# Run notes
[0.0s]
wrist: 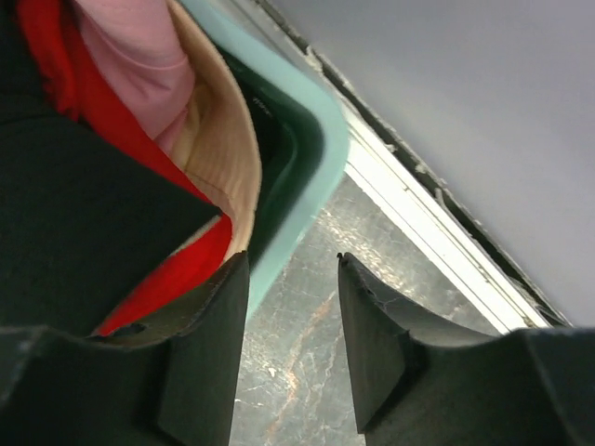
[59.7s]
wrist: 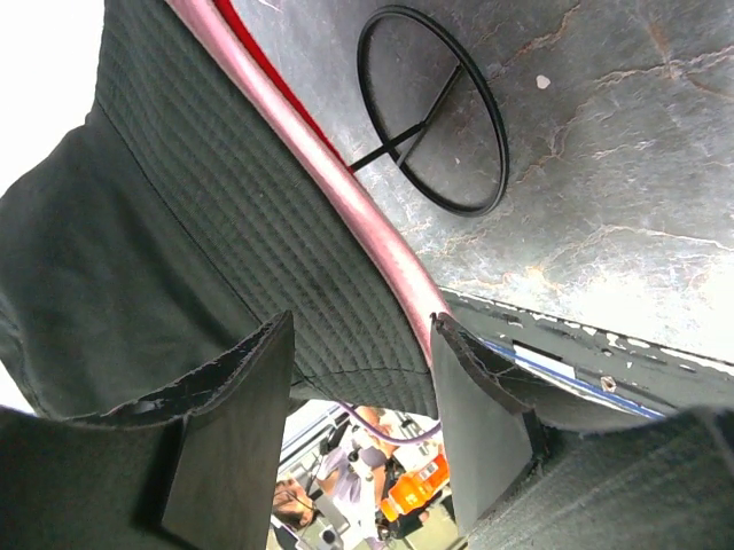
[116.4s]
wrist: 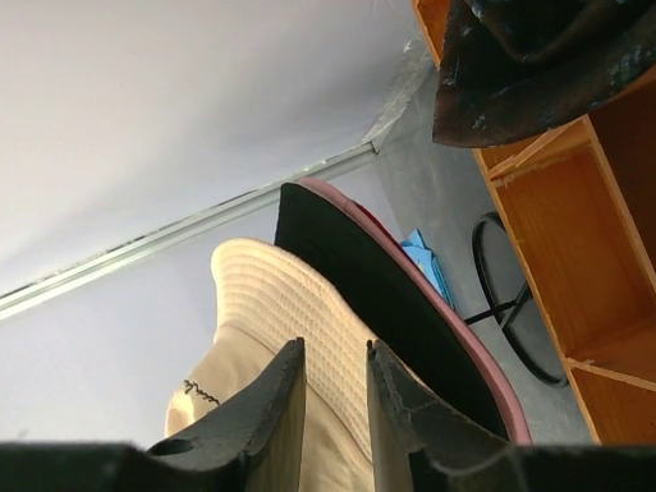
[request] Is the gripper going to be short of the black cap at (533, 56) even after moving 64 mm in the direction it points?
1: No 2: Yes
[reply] 1
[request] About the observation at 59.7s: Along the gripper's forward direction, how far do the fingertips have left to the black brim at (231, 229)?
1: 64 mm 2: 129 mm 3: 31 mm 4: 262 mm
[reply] 3
